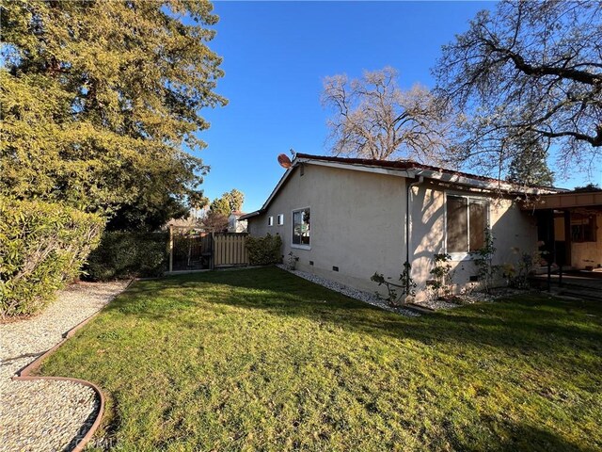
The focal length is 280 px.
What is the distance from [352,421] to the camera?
2656 millimetres

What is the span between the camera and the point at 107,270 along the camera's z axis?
10.1 meters

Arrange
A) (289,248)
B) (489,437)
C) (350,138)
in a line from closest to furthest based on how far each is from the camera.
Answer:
1. (489,437)
2. (289,248)
3. (350,138)

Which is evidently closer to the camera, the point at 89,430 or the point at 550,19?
the point at 89,430

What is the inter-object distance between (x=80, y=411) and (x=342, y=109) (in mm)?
28321

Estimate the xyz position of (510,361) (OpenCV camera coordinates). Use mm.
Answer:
(2902, 1872, 3922)

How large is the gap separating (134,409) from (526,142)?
9.63 meters

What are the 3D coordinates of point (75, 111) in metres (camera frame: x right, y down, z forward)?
(-7.84, -3.98, 9.84)

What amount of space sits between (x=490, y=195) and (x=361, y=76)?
22.0m

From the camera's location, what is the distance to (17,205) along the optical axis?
4973 millimetres

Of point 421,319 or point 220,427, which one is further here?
point 421,319

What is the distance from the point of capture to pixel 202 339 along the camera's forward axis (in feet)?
14.9

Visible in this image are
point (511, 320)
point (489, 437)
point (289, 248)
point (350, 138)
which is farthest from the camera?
point (350, 138)

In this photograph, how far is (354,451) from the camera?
2.31 m

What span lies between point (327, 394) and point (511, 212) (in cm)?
917

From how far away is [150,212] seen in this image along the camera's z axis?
12.6 meters

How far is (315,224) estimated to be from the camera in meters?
10.8

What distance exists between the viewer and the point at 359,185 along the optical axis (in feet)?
27.5

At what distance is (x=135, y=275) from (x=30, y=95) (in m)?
6.47

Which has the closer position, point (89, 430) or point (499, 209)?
point (89, 430)

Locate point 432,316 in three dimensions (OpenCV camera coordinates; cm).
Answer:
(272, 188, 587)

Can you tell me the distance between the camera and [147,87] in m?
11.5

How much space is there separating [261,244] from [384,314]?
8910mm
